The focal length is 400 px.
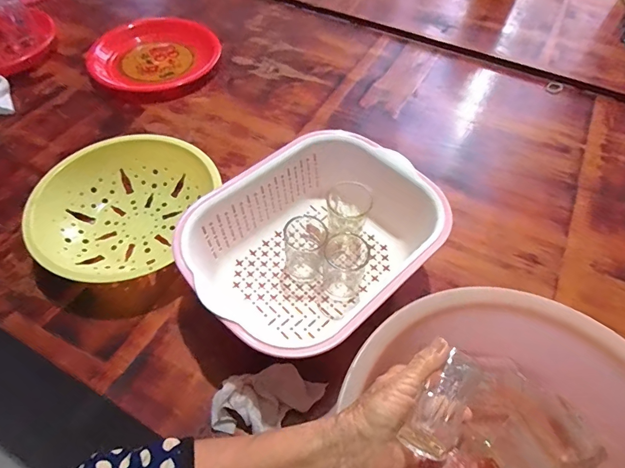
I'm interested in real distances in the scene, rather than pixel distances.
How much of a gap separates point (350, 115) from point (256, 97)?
188 millimetres

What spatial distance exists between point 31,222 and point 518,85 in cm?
89.9

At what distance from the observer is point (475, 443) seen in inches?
16.62

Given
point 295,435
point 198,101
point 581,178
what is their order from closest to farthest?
point 295,435
point 581,178
point 198,101

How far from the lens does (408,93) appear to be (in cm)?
79.2

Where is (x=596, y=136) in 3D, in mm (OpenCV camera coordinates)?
(514, -177, 737)

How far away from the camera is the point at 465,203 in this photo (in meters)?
0.639

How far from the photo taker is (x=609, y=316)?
527mm

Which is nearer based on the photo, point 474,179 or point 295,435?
point 295,435

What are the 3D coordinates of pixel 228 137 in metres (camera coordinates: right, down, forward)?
(-0.152, -0.173, 0.711)

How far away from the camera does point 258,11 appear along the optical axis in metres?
0.988

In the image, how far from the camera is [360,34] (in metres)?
0.925

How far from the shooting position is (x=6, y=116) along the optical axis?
2.377 ft

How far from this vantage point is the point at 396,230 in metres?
0.556

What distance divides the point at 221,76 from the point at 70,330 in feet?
1.832

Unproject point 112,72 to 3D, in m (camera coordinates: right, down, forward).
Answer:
(-0.405, -0.325, 0.794)

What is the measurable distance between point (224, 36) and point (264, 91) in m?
0.236

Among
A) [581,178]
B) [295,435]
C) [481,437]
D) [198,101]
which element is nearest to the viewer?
[295,435]

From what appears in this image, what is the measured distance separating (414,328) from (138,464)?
0.272 metres

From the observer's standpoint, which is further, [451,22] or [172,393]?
[451,22]

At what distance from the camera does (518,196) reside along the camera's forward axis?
648mm

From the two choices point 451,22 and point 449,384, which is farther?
point 451,22

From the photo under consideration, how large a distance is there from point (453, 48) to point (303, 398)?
2.742 ft
